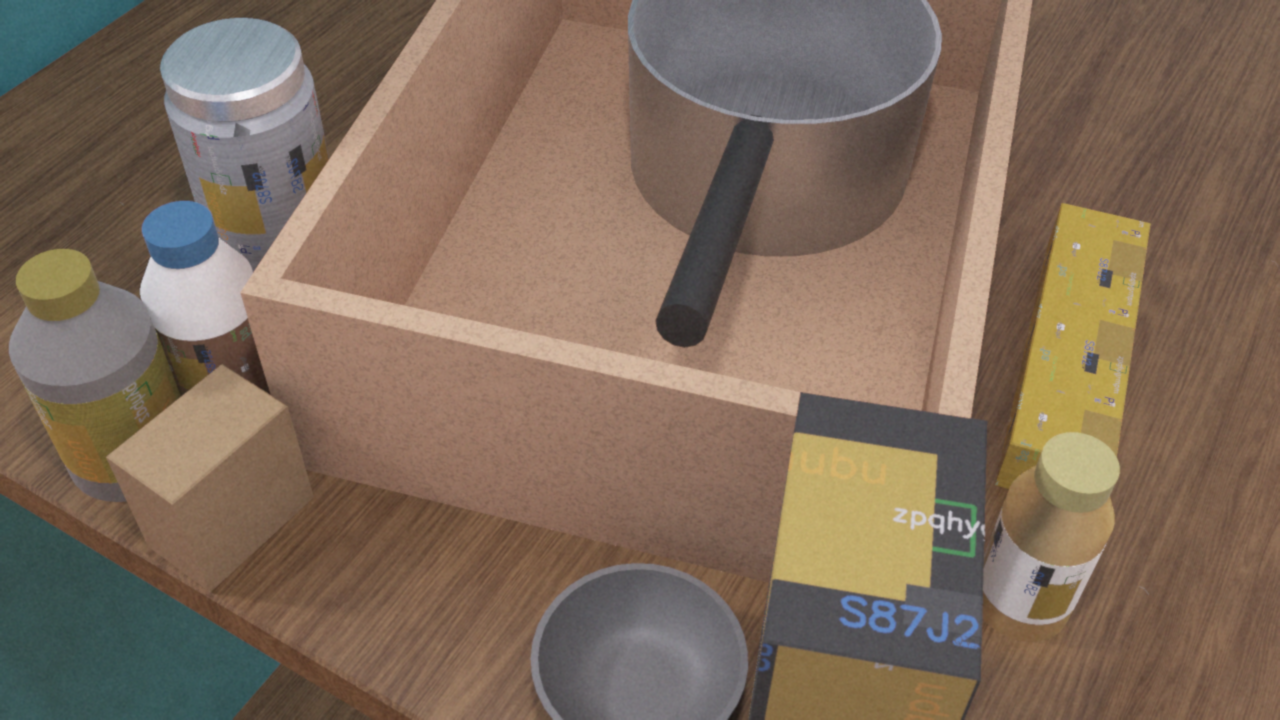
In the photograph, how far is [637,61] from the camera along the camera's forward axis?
0.706 metres

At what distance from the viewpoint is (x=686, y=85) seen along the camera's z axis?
83.1 cm

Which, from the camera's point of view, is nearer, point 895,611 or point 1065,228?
point 895,611

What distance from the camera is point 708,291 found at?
1.816ft

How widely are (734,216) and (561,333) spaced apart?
0.457 ft

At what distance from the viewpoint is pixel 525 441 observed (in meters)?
0.575

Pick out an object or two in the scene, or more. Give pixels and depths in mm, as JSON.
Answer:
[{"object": "jar", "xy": [244, 127], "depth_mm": 601}, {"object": "bowl", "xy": [639, 648], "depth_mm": 576}]

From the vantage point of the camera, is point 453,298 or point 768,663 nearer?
point 768,663

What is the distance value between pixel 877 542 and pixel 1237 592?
129.4cm

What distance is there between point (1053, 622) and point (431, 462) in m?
0.283

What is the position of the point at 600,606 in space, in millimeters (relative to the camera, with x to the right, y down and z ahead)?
(-17, 107, 577)

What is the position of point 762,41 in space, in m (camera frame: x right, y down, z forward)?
(0.076, -0.197, 0.826)

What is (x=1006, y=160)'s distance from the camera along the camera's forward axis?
61.6 cm

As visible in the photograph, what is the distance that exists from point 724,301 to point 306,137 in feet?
0.765

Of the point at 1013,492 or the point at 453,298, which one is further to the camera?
the point at 453,298

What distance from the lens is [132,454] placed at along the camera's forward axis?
560 mm

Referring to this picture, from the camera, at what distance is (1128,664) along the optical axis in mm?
1480

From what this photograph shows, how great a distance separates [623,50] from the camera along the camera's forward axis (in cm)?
86.5
